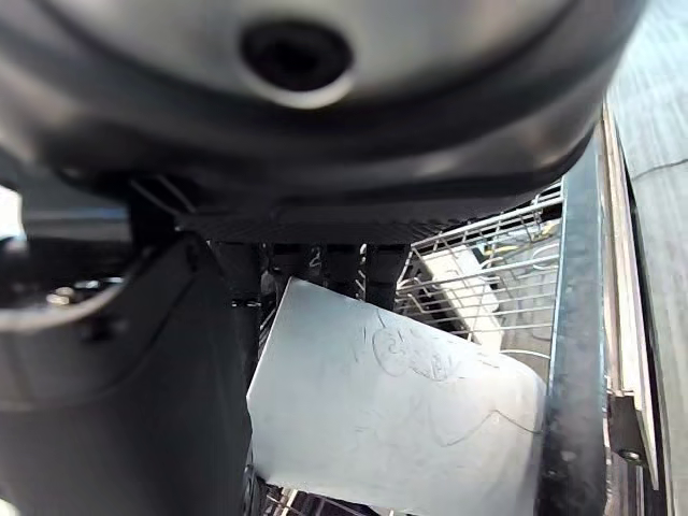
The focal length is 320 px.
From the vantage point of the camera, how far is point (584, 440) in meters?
0.094

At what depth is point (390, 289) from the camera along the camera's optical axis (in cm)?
13.3

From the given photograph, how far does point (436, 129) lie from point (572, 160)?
30mm

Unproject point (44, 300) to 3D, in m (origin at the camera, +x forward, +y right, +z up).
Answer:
(0.038, -0.035, -0.004)

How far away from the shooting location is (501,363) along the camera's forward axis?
0.372ft

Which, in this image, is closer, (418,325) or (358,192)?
(358,192)

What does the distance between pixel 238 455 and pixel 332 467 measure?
0.099ft

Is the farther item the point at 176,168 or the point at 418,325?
the point at 418,325

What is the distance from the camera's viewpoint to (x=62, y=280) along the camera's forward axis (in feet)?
0.139

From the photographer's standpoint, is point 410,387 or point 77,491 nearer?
point 77,491

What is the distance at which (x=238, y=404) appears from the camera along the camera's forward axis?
66mm

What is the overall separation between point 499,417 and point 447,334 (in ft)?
0.094

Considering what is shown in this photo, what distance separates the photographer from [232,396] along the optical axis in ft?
0.209

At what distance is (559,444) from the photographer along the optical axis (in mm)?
96

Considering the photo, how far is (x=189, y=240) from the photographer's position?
0.052 meters

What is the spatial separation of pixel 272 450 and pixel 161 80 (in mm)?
85

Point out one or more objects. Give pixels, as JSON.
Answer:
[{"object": "smooth white cylindrical cup", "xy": [398, 419]}]

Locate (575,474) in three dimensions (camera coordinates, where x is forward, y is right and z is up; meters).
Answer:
(0.089, 0.064, -0.057)
